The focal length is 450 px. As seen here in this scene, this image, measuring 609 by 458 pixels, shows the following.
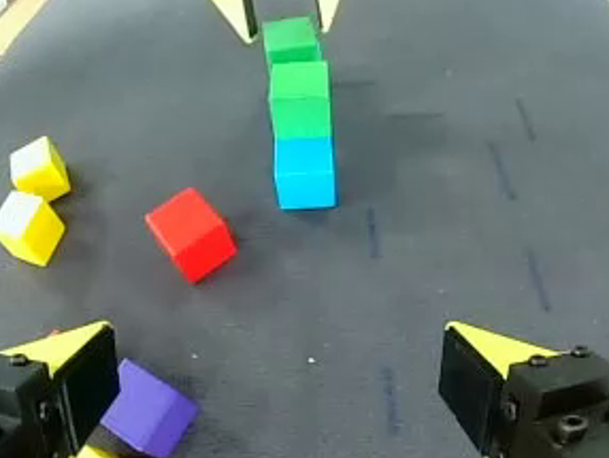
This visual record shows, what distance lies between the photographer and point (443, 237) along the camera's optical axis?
0.228m

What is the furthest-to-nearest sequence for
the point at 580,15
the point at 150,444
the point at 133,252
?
the point at 580,15, the point at 133,252, the point at 150,444

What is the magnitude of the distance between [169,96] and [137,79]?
0.146ft

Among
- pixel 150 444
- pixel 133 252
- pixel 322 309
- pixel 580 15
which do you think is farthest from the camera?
pixel 580 15

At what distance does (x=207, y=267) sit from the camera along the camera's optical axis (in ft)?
0.737

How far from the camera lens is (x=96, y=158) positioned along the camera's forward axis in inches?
11.35

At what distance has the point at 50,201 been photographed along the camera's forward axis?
0.869ft

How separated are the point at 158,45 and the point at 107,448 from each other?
325 millimetres

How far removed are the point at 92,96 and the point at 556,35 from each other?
1.325ft

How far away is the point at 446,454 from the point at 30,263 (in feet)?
0.819

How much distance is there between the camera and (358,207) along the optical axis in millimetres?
244

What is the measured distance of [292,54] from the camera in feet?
0.791

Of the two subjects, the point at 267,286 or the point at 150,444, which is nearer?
the point at 150,444

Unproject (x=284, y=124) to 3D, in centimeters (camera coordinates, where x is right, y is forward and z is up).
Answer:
(-1.0, 22.3, 5.2)

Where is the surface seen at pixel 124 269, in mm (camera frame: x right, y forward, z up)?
(-99, 236, -24)

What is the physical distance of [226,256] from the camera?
0.755 ft

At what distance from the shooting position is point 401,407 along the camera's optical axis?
18.2 centimetres

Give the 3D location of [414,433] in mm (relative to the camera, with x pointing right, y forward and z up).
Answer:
(46, 175, -88)

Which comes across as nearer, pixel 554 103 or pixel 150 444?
pixel 150 444

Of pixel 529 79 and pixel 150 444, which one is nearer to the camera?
pixel 150 444

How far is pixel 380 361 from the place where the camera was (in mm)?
196

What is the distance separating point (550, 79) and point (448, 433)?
0.261m

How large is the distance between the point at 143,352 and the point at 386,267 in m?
0.127
